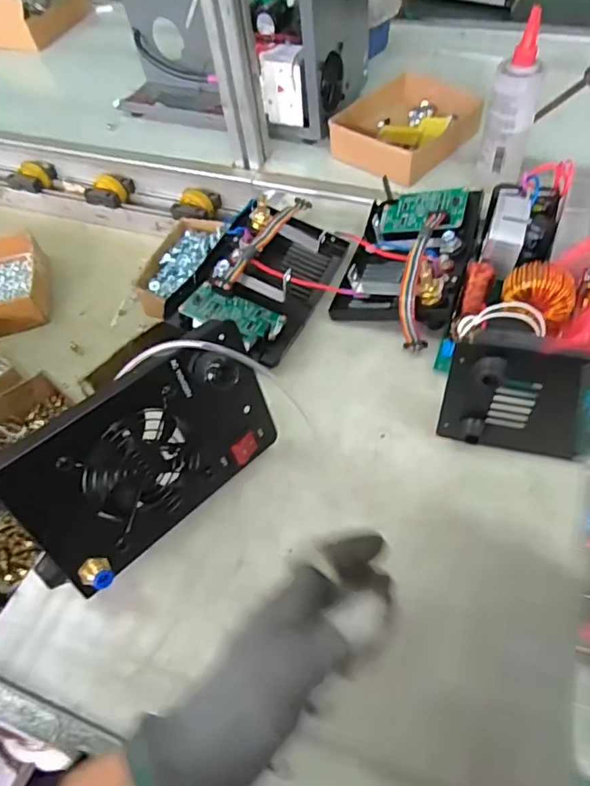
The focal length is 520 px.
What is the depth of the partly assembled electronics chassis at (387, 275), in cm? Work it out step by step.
Edge pixels: (331, 318), (482, 193)
Actual size ≈ 20.6 cm
Size in pixels = √((482 - 331)² + (318 - 193)²) = 196 px
Depth = focal length × actual size / size in pixels = 520 × 20.6 / 196 = 54.7 cm
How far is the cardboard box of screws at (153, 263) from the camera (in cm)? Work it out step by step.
Edge pixels: (206, 220), (145, 314)
Actual size ≈ 14.8 cm
Size in pixels = √((206 - 145)² + (314 - 220)²) = 112 px
Depth = focal length × actual size / size in pixels = 520 × 14.8 / 112 = 68.7 cm
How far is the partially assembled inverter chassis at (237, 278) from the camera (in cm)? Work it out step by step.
Edge pixels: (164, 316), (348, 242)
Actual size ≈ 21.5 cm
Size in pixels = √((348 - 164)² + (316 - 242)²) = 198 px
Depth = focal length × actual size / size in pixels = 520 × 21.5 / 198 = 56.5 cm
